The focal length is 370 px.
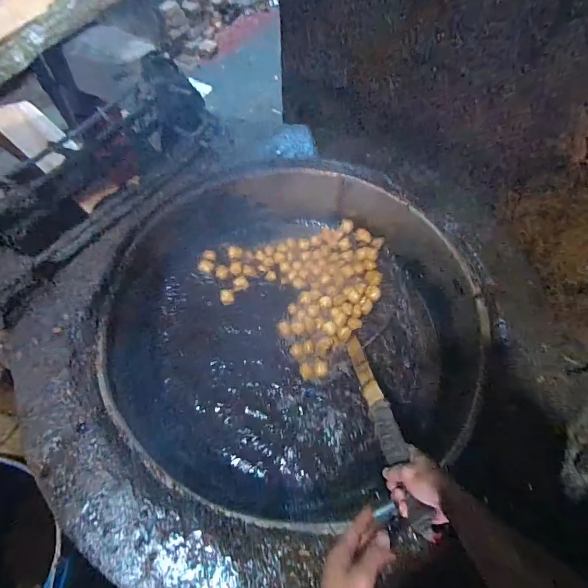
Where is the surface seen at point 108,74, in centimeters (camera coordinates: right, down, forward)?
(-44.9, -52.8, 89.1)

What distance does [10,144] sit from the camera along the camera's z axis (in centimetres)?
134.7

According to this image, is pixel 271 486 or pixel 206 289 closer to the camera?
pixel 271 486

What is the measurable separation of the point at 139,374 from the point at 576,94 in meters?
1.242

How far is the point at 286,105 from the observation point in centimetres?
129.9

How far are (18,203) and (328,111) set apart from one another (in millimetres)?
946

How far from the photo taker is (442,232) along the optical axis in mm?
884

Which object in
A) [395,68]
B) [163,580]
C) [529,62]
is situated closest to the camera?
[163,580]

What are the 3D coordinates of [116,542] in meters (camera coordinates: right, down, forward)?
(-0.269, 0.378, 0.557)

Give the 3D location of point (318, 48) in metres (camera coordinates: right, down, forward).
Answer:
(0.073, -0.752, 1.139)

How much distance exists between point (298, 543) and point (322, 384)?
1.321 ft

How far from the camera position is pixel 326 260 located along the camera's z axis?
110.0cm

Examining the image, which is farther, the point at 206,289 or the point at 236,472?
the point at 206,289

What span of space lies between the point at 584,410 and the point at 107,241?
1.436 metres

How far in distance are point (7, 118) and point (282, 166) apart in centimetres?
109.4

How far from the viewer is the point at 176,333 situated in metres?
0.975

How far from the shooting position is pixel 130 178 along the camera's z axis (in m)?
0.897

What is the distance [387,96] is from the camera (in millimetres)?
1138

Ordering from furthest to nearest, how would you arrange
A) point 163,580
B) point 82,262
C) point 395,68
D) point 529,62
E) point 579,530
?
1. point 395,68
2. point 529,62
3. point 82,262
4. point 579,530
5. point 163,580

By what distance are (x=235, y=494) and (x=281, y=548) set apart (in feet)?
0.914

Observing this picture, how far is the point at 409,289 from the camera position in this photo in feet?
3.462

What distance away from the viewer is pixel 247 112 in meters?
1.811

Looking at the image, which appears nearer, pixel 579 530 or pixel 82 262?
pixel 579 530
